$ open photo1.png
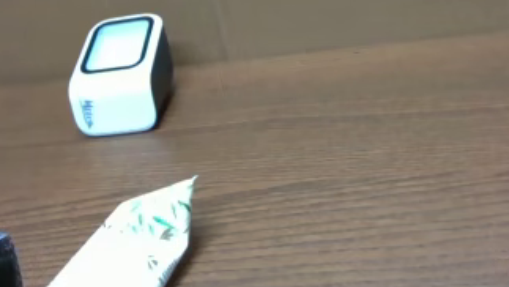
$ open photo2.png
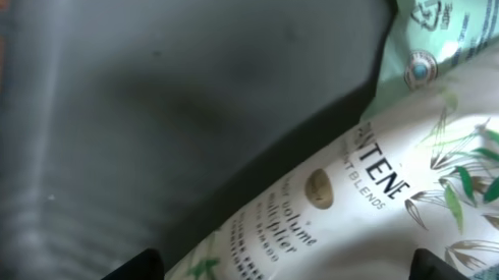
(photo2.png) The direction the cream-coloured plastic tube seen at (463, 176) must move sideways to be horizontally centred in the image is left.
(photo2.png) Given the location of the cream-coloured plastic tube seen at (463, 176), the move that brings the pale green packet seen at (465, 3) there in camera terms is 12 millimeters to the left, 57 millimeters down and 20 millimeters back.
